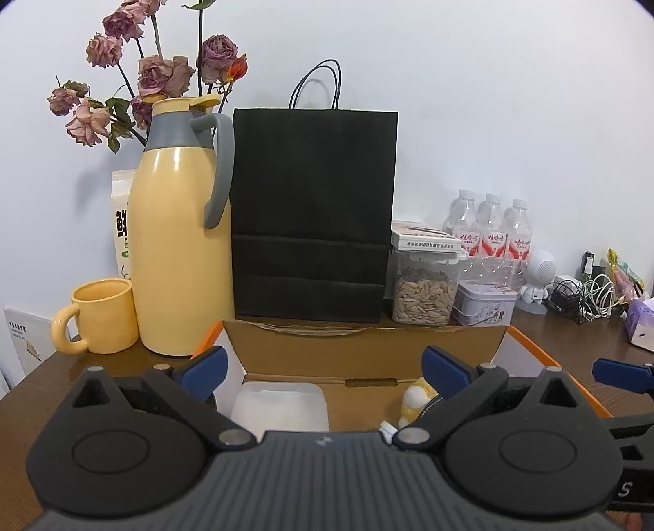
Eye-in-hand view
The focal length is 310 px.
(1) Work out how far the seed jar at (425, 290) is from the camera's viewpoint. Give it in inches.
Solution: 18.0 in
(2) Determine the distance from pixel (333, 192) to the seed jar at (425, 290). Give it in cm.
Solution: 20.4 cm
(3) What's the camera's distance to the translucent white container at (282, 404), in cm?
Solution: 18.9 cm
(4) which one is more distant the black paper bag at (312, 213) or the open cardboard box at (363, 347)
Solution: the black paper bag
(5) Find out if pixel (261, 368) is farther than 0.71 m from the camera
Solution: nope
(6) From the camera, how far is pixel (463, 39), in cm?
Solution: 44.5 cm
